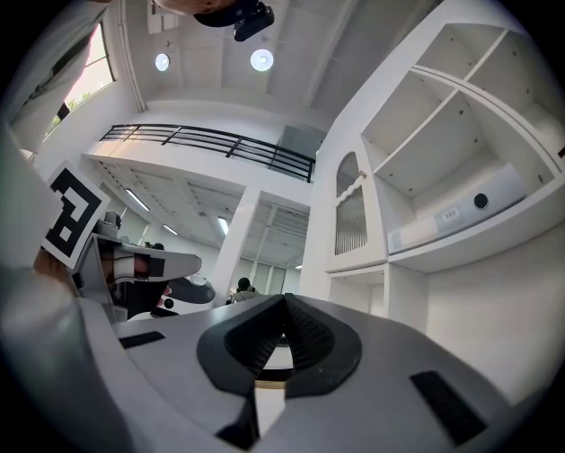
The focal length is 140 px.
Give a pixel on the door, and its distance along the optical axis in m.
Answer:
(351, 214), 0.492 m

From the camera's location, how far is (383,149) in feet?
1.833

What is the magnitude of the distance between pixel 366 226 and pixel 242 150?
2596 mm

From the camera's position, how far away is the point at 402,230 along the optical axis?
0.260 m

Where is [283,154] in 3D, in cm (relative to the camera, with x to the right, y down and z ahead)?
(1.5, -150.3, 262.4)

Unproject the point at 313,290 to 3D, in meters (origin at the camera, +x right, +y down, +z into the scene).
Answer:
(0.273, 0.560, 1.099)

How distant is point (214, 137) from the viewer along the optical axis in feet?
7.600

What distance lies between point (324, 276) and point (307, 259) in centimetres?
48.4

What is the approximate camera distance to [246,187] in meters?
1.845

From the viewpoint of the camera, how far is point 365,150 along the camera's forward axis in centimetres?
47.3

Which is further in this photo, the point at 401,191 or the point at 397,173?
the point at 401,191

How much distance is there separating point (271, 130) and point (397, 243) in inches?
157.87

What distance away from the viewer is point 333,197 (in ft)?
2.219

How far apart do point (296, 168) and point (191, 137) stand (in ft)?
7.505

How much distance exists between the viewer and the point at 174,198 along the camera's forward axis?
3.065m

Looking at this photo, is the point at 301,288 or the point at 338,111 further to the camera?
the point at 338,111

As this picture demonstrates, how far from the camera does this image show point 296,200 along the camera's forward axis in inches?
77.42

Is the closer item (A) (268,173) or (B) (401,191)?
(B) (401,191)
